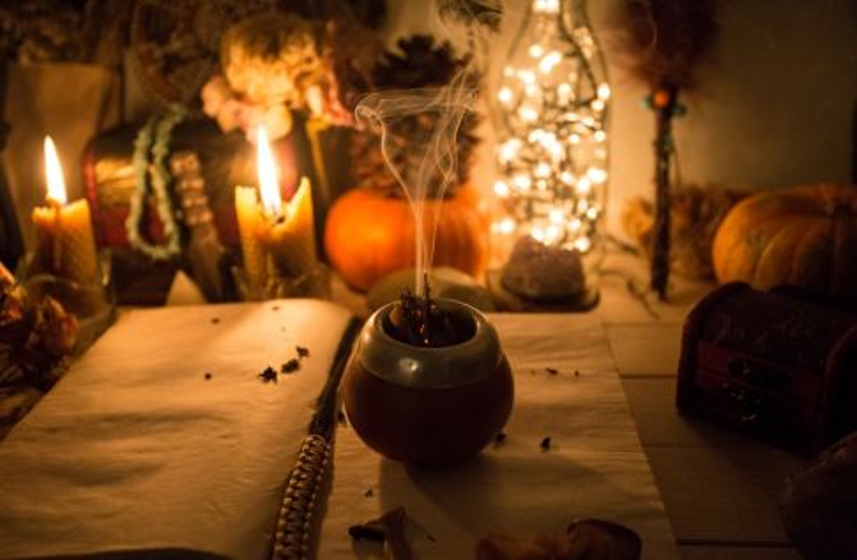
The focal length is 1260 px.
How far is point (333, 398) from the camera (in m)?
0.711
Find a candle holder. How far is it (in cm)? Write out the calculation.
Position in the image: (76, 297)
Edge pixels: (23, 265), (113, 318)
Size in the image = sqrt((113 - 23)^2 + (318 - 265)^2) = 104 px
Physical size ≈ 6.8 cm
Distance = focal length * physical size / size in the image = 1260 * 6.8 / 104 = 82.4 cm
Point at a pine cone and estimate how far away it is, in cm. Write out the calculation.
Position in the image: (410, 129)
Edge pixels: (391, 195), (432, 37)
Size in the image = sqrt((432 - 391)^2 + (195 - 37)^2) = 163 px
Physical size ≈ 11.9 cm
Distance = focal length * physical size / size in the image = 1260 * 11.9 / 163 = 92.0 cm
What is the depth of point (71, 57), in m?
0.998
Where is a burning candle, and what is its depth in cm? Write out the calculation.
Position in the image: (274, 225)
Edge pixels: (262, 128), (280, 276)
Size in the image = sqrt((280 - 262)^2 + (276 - 128)^2) = 149 px
Physical size ≈ 9.8 cm
Distance = focal length * physical size / size in the image = 1260 * 9.8 / 149 = 82.9 cm
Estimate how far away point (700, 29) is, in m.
0.889
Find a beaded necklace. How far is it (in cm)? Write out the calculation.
Position in the image: (158, 184)
Edge pixels: (151, 257), (156, 117)
Size in the image = sqrt((156 - 151)^2 + (257 - 117)^2) = 140 px
Physical size ≈ 10.1 cm
Distance = focal length * physical size / size in the image = 1260 * 10.1 / 140 = 90.9 cm
